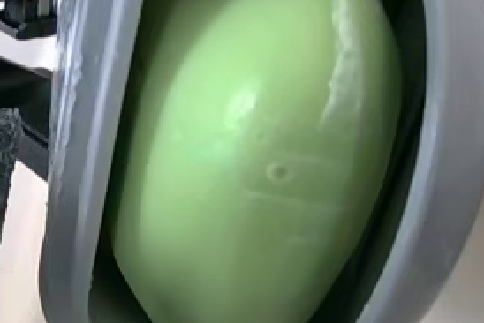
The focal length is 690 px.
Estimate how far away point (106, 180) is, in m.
0.073
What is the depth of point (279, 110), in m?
0.063
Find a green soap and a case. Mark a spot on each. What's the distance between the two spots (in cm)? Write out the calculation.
Green soap: pixel (255, 149), depth: about 6.4 cm
Case: pixel (87, 7), depth: about 6.9 cm
Difference in the image plane: about 2.1 cm
Depth difference = 6.9 - 6.4 = 0.5 cm
Straight-line distance = sqrt(difference in the image plane^2 + depth difference^2) = sqrt(2.1^2 + 0.5^2) = 2.2 cm
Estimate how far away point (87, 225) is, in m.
0.073
